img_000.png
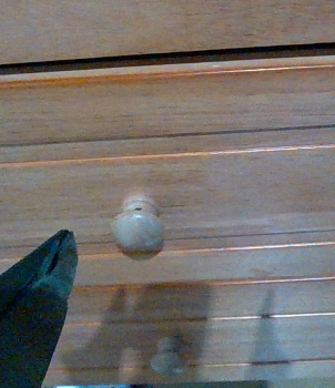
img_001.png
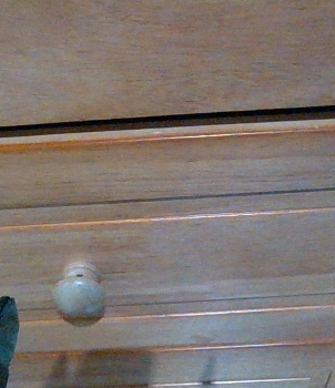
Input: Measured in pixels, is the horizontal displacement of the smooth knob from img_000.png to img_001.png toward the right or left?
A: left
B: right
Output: A
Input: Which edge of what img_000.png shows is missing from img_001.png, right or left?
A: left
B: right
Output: A
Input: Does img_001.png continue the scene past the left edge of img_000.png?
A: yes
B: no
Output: B
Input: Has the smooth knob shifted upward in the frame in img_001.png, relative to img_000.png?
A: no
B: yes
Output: A
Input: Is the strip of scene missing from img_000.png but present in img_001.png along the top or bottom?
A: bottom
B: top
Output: B
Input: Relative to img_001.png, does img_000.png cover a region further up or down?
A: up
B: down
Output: B
